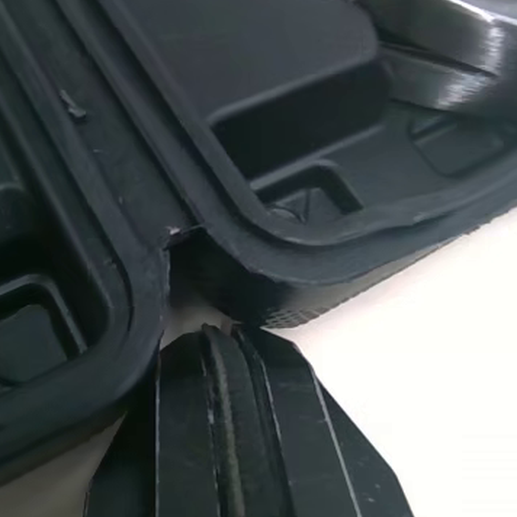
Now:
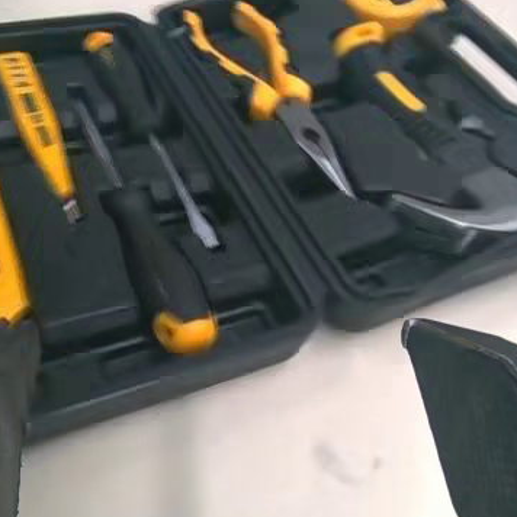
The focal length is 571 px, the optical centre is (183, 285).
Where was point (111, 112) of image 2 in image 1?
out of view
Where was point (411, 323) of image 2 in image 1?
on the gripper
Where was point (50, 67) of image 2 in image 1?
out of view
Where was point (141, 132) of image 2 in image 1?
out of view
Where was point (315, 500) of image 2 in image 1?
out of view
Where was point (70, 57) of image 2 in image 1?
out of view
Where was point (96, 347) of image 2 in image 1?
out of view
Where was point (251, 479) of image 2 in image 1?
out of view
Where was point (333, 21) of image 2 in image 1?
out of view
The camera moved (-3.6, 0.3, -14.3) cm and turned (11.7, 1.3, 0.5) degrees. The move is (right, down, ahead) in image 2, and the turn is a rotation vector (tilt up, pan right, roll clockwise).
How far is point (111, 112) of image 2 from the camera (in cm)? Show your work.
In image 1: out of view, so can't triangulate
Depth ≈ 28.4 cm
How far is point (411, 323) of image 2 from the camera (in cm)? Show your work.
In image 1: it moves with the camera, so can't triangulate
Depth ≈ 9.9 cm
